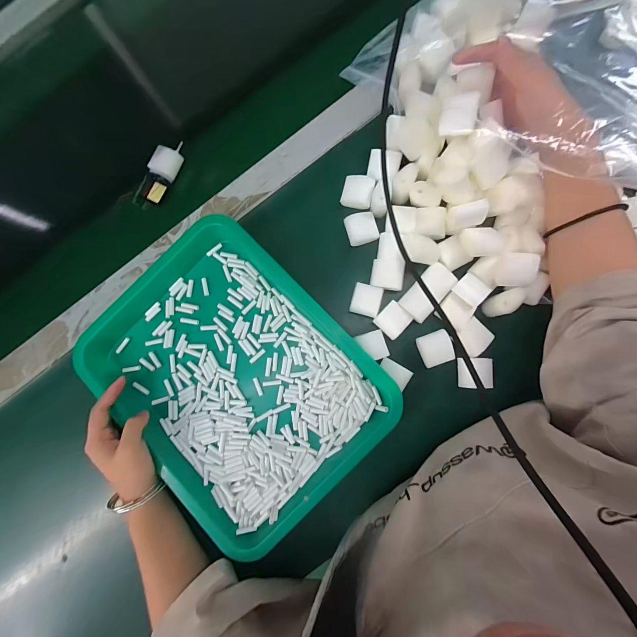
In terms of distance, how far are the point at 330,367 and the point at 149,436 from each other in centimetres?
22.0

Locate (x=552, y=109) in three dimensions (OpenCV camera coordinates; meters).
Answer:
(0.228, -0.203, 0.283)

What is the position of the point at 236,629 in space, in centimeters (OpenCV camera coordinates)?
(-7.3, 27.7, 25.9)

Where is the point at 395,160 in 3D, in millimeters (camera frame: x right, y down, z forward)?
(92, -188, 346)

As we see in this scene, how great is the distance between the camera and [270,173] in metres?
0.385

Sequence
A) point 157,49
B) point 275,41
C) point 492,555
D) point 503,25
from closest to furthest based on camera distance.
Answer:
1. point 492,555
2. point 503,25
3. point 157,49
4. point 275,41

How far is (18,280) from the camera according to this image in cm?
111.0

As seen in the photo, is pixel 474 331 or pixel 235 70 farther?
pixel 235 70

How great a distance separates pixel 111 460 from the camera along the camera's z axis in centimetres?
29.8

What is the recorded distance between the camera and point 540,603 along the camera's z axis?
15.1 cm

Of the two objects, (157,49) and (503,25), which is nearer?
(503,25)

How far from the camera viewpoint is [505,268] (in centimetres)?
31.8

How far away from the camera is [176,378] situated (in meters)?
0.359

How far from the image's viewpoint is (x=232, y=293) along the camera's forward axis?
36.6cm

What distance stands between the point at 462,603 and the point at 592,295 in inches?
11.45

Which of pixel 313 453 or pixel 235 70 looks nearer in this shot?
pixel 313 453

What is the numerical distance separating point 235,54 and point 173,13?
0.377ft

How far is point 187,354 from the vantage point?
1.186ft

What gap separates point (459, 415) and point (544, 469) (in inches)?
4.08

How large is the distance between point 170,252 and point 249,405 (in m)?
0.210

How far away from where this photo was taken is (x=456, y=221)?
32.9cm

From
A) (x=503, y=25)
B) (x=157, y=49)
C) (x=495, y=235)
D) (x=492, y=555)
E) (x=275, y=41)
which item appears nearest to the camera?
(x=492, y=555)

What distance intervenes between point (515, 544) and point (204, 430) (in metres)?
0.309
